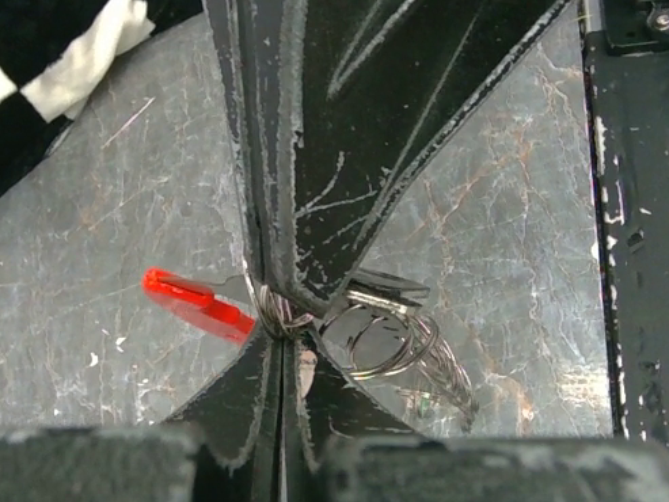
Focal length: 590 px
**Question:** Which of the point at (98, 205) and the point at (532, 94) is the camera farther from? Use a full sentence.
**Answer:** In this photo, of the point at (98, 205) and the point at (532, 94), the more distant one is the point at (98, 205).

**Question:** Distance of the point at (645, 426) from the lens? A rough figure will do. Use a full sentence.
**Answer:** From the lens, the point at (645, 426) is about 32 cm away.

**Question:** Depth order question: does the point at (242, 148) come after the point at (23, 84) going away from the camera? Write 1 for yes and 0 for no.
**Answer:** 0

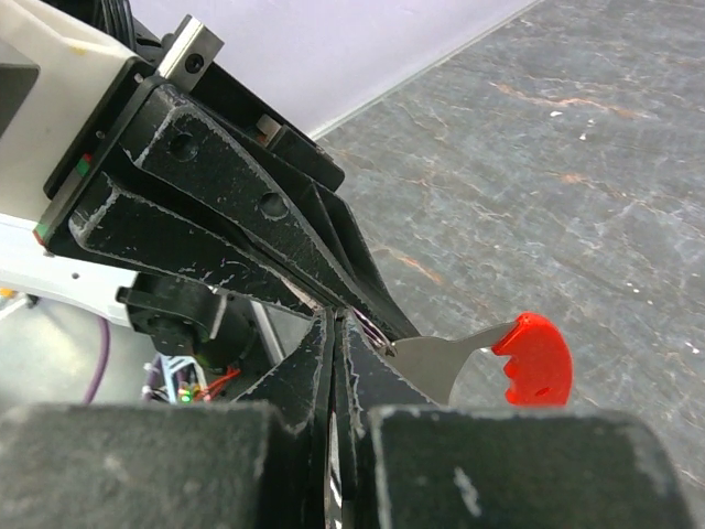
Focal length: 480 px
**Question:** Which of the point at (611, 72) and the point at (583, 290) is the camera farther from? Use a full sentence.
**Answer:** In this photo, of the point at (611, 72) and the point at (583, 290), the more distant one is the point at (611, 72).

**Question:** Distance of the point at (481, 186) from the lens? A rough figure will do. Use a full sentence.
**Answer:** From the lens, the point at (481, 186) is about 51 cm away.

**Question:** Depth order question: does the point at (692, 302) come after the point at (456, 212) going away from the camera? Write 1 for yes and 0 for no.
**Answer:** 0

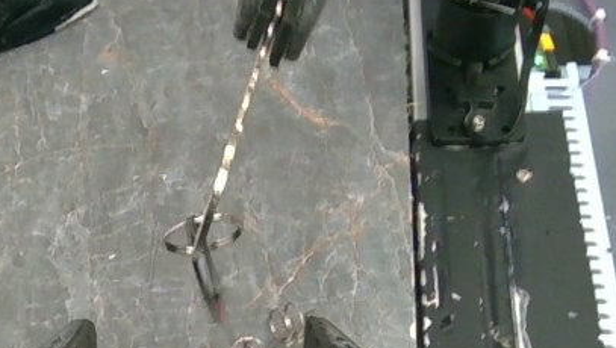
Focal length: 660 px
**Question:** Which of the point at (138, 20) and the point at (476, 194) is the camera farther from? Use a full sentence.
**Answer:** In this photo, of the point at (138, 20) and the point at (476, 194), the more distant one is the point at (138, 20).

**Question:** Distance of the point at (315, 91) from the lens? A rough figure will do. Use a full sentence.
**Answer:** From the lens, the point at (315, 91) is about 57 cm away.

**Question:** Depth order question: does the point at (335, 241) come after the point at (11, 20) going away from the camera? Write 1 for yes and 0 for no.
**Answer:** 0

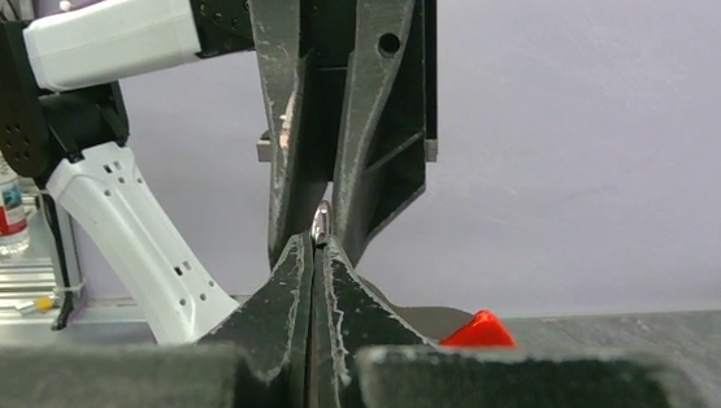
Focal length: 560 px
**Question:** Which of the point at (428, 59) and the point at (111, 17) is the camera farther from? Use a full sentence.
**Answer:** In this photo, of the point at (428, 59) and the point at (111, 17), the more distant one is the point at (111, 17).

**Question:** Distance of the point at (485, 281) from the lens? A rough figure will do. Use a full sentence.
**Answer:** From the lens, the point at (485, 281) is about 84 cm away.

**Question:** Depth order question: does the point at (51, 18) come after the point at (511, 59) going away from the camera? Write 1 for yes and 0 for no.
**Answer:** 0

